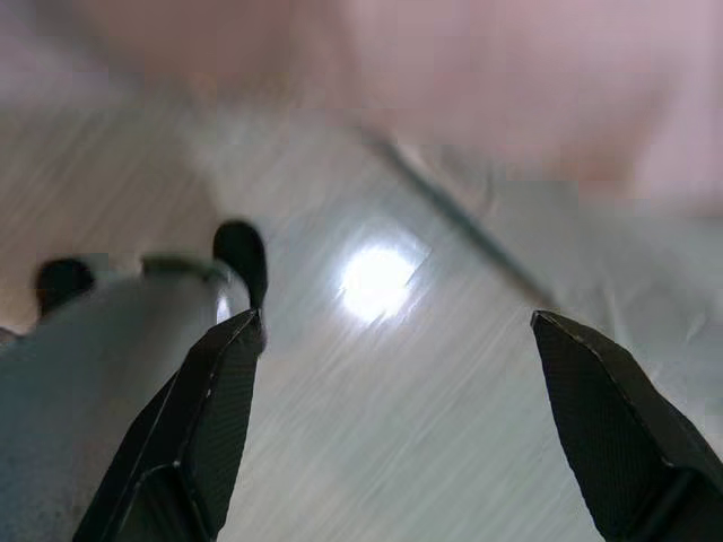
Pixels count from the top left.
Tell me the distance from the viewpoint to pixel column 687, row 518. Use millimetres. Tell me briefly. Close to 60 millimetres.
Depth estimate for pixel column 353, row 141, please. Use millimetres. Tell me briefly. I'd say 561 millimetres.
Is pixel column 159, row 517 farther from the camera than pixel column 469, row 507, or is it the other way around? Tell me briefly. It would be pixel column 469, row 507.
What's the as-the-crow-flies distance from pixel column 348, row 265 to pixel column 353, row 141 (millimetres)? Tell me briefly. Approximately 160 millimetres.
